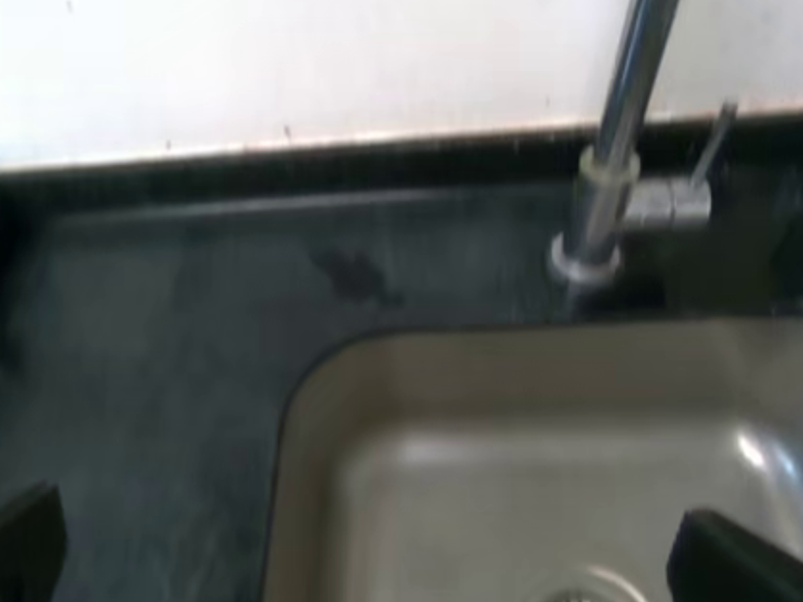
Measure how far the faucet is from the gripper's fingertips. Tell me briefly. From the end effector fingertips to the faucet it is 14.5 inches.
